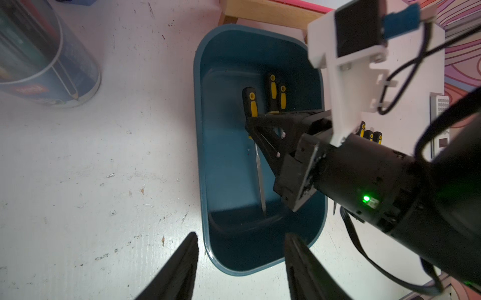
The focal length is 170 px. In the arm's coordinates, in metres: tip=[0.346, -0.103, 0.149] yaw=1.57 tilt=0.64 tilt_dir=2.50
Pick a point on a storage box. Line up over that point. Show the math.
Storage box: at (201, 145)
Going straight down, the gripper lands at: (198, 192)
Gap right in the image ~ -0.009 m
Gap up in the image ~ 0.055 m
Image right, in the arm's axes = (cos(yaw), sin(yaw)) = (cos(1.57), sin(1.57)) = (0.001, 1.000)
Image up, in the arm's axes = (-sin(yaw), cos(yaw)) = (-1.000, 0.001)
Move = gap right * image right + gap up * image up = -0.009 * (0.001, 1.000) + 0.055 * (-1.000, 0.001) = (-0.055, -0.009) m
Target = tip + move = (0.346, -0.103) + (-0.055, -0.009) = (0.291, -0.112) m
Length of the move = sqrt((-0.055)**2 + (-0.009)**2) = 0.056 m
Lined up to begin with (within 0.02 m)? 0.056 >= 0.02, so no
